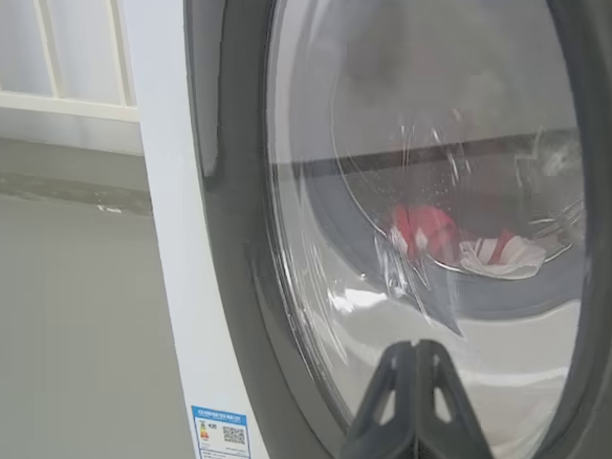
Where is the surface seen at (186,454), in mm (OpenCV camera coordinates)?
(-173, 325, 747)

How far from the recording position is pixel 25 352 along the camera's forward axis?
99.4 centimetres

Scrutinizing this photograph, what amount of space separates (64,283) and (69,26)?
0.71m

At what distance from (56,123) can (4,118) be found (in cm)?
17.5

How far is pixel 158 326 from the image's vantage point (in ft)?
3.46

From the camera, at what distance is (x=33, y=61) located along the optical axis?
162.4cm

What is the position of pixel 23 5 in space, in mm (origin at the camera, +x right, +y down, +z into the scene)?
(-701, -559, 1546)

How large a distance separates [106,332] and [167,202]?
2.018 feet

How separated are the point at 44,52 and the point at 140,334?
0.94 m

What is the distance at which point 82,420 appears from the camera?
82.8cm

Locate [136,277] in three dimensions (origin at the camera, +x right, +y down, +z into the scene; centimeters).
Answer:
(-37.3, 11.4, 125.2)

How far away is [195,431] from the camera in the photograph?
0.65m

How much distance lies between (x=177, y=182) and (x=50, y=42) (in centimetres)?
127.0

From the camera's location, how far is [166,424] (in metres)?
0.81

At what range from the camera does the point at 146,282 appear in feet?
4.04

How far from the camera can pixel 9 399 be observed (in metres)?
0.88

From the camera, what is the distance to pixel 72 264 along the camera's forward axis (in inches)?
51.60
